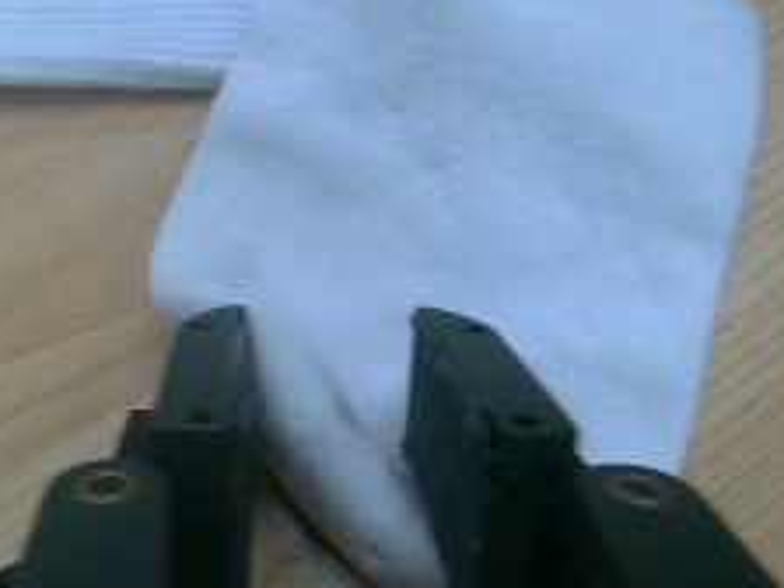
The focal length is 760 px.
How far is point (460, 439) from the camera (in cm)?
8.1
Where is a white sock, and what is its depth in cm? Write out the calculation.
Pixel: (477, 145)
Edge pixels: (172, 211), (713, 329)
Size in the image = sqrt((713 - 172)**2 + (329 - 211)**2) = 554 px
Real size ~ 8.0 cm
Depth = focal length * real size / size in the image = 760 * 8.0 / 554 = 11.0 cm
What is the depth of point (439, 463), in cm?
8.7
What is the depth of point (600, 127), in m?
0.116
